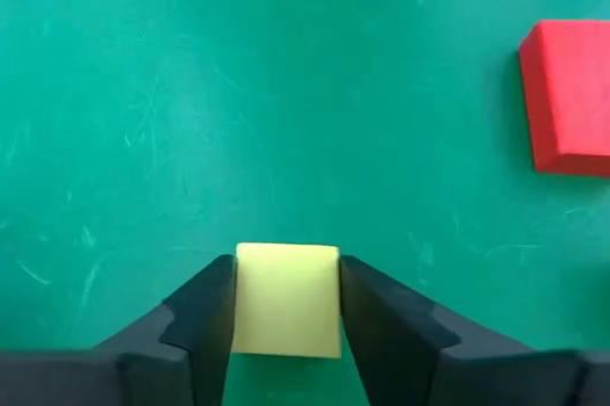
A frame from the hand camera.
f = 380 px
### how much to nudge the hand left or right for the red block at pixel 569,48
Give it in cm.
Right: 11.5 cm.

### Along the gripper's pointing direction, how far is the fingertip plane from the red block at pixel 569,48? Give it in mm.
65 mm.

